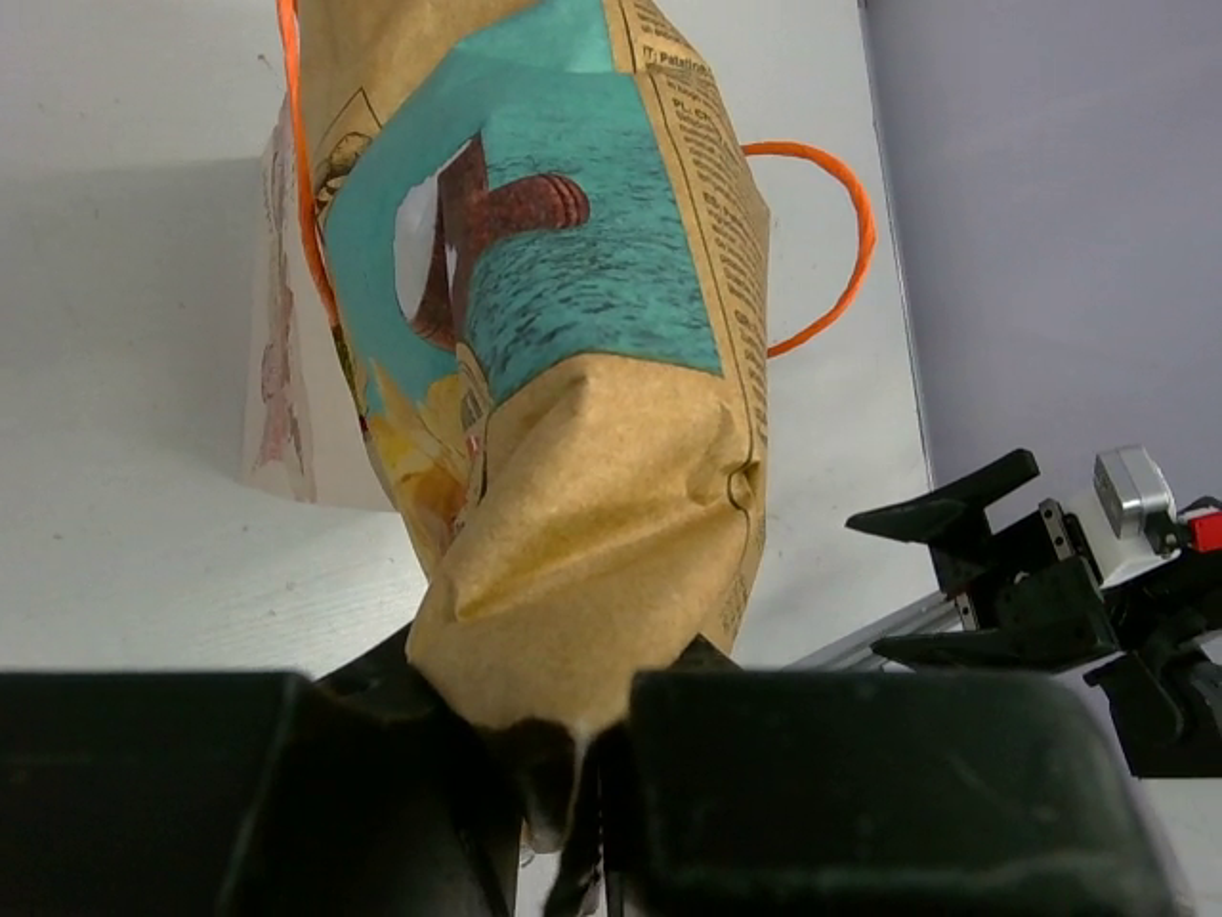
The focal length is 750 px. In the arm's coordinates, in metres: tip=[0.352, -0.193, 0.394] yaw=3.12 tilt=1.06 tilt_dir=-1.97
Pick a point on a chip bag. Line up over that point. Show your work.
Chip bag: at (611, 478)
Where the gripper would land: (255, 522)
Error right in the image: about -0.024 m, ignoring height (the point only appears right of the landing spot because of the viewpoint)
Error up in the image: about 0.011 m
Image right, in the arm's axes = (cos(yaw), sin(yaw)) = (cos(3.12), sin(3.12)) = (-1.000, 0.022)
Image up, in the arm's axes = (-sin(yaw), cos(yaw)) = (-0.022, -1.000)
Move = error right * image right + error up * image up = -0.024 * (-1.000, 0.022) + 0.011 * (-0.022, -1.000) = (0.024, -0.012) m
Goal = tip + move = (0.352, -0.193) + (0.024, -0.012) = (0.376, -0.205) m
Distance to move = sqrt(0.024^2 + (-0.012)^2) = 0.027 m
Lined up already (within 0.02 m)? 0.027 >= 0.02, so no
